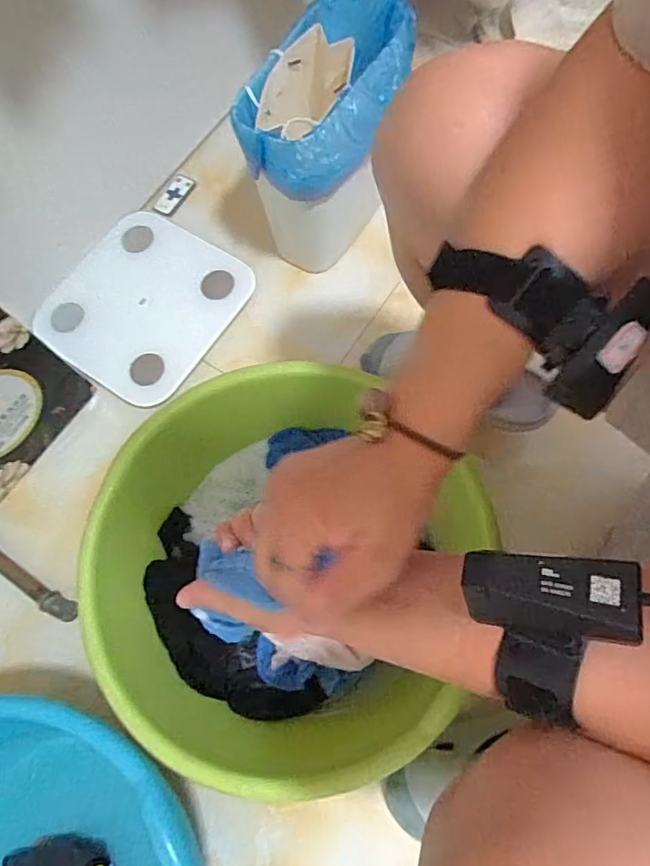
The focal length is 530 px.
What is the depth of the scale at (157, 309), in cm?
86.7
